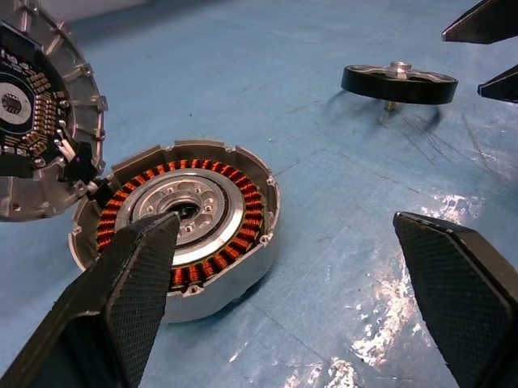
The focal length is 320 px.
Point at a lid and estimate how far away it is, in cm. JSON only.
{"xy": [53, 107], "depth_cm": 14.2}
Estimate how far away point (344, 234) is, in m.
0.173
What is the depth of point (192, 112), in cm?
27.5
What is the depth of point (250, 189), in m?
0.161
